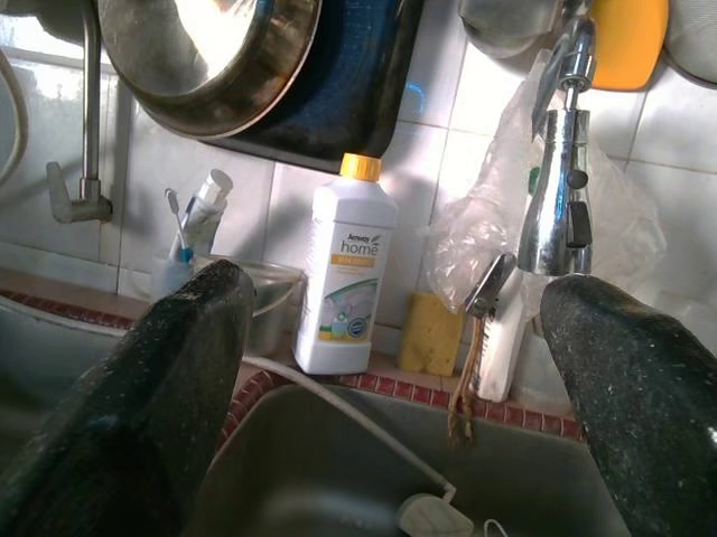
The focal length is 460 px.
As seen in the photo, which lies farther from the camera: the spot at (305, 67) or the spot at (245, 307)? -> the spot at (305, 67)
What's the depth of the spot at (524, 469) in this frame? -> ~461 millimetres
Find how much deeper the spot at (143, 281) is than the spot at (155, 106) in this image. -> ~101 millimetres
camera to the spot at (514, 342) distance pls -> ~464 millimetres
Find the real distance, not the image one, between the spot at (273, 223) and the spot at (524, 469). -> ~389 millimetres
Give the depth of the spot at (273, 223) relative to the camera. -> ~548 millimetres
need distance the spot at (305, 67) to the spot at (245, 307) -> ~412 millimetres
